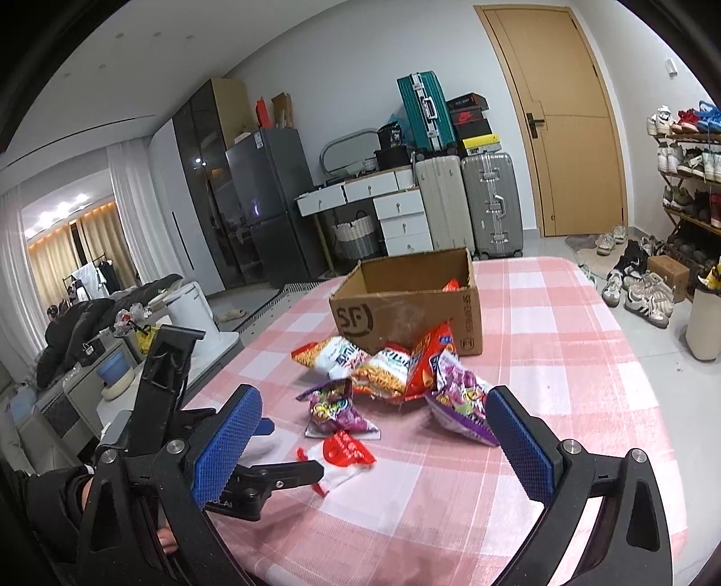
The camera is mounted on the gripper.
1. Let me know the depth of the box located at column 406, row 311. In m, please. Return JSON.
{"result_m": 0.36}
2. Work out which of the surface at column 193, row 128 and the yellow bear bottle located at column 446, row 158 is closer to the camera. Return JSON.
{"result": null}
